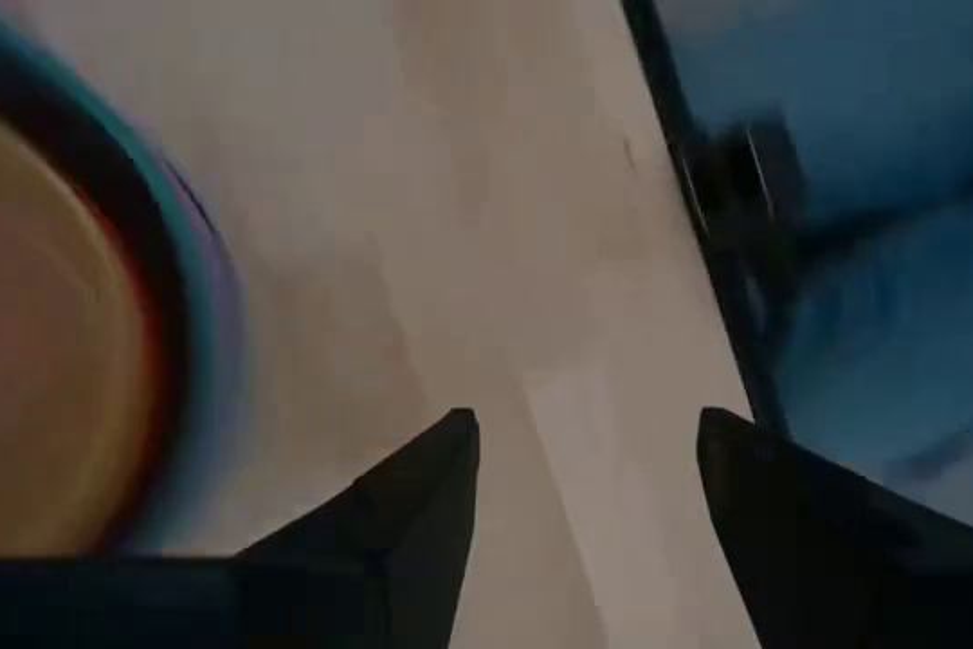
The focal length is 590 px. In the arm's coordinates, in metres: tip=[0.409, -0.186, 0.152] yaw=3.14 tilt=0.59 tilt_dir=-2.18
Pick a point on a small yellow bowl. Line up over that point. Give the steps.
Small yellow bowl: at (58, 388)
Spot straight below the gripper: (440, 417)
Offset right in the picture ≈ -0.115 m
Offset up in the picture ≈ 0.009 m
Picture right, in the arm's axes = (cos(yaw), sin(yaw)) = (cos(3.14), sin(3.14)) = (-1.000, 0.002)
Picture up, in the arm's axes = (-sin(yaw), cos(yaw)) = (-0.002, -1.000)
Move = offset right * picture right + offset up * picture up = -0.115 * (-1.000, 0.002) + 0.009 * (-0.002, -1.000) = (0.115, -0.009) m
New position = tip + move = (0.409, -0.186) + (0.115, -0.009) = (0.524, -0.195) m
Length of the move = sqrt(0.115^2 + (-0.009)^2) = 0.115 m
Already lined up (within 0.02 m)? 0.115 >= 0.02, so no
